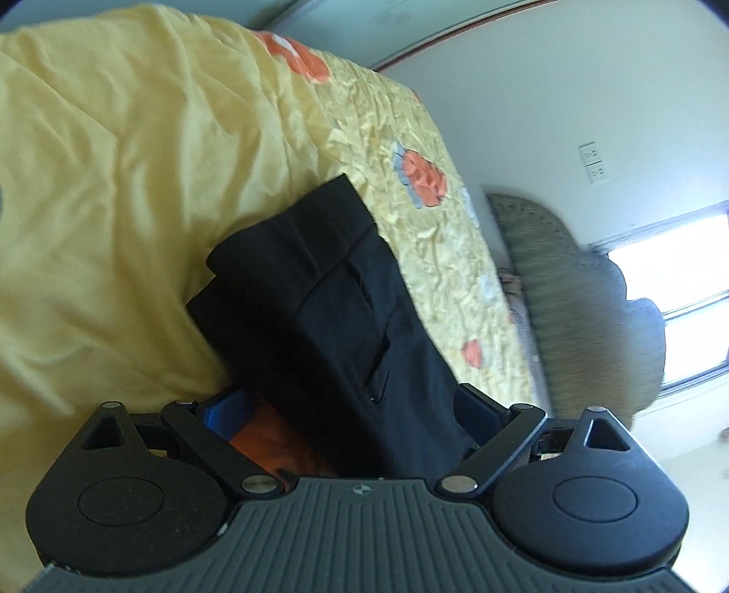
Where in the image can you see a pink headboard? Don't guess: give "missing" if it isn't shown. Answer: missing
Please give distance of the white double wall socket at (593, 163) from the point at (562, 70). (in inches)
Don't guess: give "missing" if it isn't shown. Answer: 17.5 inches
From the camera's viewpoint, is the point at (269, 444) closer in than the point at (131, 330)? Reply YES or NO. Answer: NO
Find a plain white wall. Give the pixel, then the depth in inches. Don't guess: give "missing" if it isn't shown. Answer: (524, 91), 44.4 inches
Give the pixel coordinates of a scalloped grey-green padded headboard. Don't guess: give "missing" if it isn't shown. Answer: (588, 314)
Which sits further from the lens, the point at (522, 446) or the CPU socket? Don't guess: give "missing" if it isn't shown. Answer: missing
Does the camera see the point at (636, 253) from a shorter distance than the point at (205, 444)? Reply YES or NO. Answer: NO
